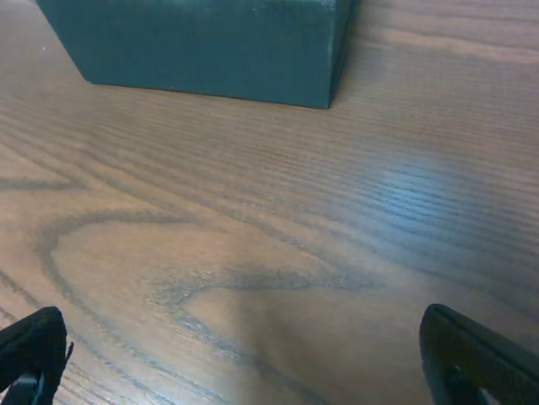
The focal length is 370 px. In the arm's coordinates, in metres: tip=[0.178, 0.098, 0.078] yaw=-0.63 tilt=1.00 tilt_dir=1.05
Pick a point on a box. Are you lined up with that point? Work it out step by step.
Box: at (207, 47)
Going straight down, the gripper lands at: (270, 378)
Gap right in the image: about -0.029 m
Gap up in the image: about 0.191 m
Image right, in the arm's axes = (cos(yaw), sin(yaw)) = (cos(-0.63), sin(-0.63)) = (0.808, -0.589)
Image up, in the arm's axes = (-sin(yaw), cos(yaw)) = (0.589, 0.808)
Move = gap right * image right + gap up * image up = -0.029 * (0.808, -0.589) + 0.191 * (0.589, 0.808) = (0.089, 0.171) m
New position = tip + move = (0.178, 0.098) + (0.089, 0.171) = (0.267, 0.269) m
Length of the move = sqrt(0.089^2 + 0.171^2) = 0.193 m
Lined up (within 0.02 m)? 0.193 >= 0.02, so no
